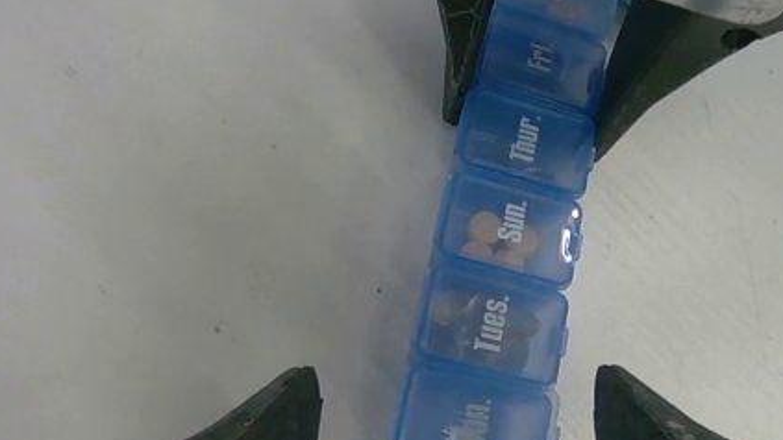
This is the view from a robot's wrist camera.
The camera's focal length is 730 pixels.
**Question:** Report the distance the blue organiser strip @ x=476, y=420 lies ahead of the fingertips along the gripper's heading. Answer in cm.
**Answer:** Around 1.1 centimetres.

